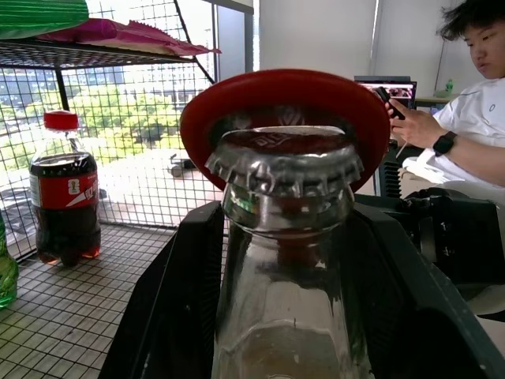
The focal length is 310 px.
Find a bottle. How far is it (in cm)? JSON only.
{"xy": [64, 178], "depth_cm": 29.1}
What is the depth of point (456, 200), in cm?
13.9
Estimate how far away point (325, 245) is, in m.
0.08
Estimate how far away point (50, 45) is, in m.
0.17
